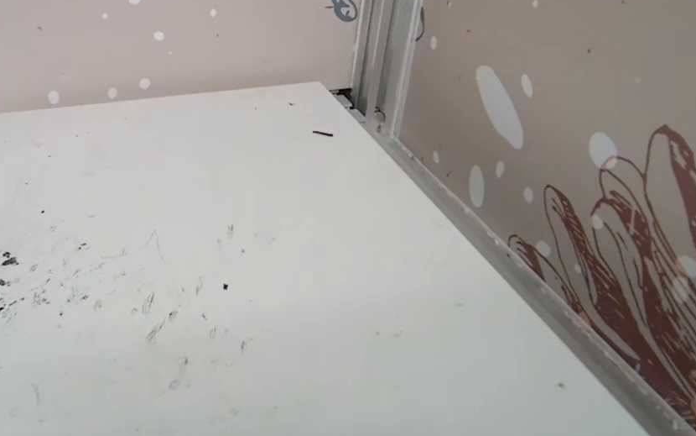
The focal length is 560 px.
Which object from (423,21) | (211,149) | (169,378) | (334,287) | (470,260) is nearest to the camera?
(169,378)

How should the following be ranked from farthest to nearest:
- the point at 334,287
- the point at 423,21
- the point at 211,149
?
the point at 423,21 > the point at 211,149 > the point at 334,287

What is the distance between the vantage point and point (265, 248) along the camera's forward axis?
1.080 feet

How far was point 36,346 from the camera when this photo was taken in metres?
0.244

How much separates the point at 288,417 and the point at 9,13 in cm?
36.1

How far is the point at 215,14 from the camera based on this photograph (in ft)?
1.529

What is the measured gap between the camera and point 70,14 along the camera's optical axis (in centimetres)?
41.3

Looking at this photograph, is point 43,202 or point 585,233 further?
point 585,233

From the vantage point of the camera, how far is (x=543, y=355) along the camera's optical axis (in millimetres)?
299

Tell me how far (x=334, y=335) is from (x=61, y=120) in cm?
28.2

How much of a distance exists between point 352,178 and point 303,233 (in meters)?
0.071

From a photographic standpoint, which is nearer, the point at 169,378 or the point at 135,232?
the point at 169,378

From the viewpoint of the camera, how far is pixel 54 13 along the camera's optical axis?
40.7 centimetres

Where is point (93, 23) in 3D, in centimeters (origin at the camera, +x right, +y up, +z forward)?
(-20.7, 14.9, 42.4)

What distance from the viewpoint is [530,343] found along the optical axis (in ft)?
0.999

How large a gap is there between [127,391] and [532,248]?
285mm

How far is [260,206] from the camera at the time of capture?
0.360m

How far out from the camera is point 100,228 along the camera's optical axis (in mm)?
318

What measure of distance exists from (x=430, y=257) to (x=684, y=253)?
0.117m

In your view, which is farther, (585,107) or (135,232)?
(585,107)

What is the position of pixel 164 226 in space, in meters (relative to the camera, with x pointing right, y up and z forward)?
(-0.112, -0.005, 0.329)

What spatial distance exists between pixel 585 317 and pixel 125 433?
0.285m

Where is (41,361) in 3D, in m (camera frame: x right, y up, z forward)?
(-0.142, -0.063, 0.239)
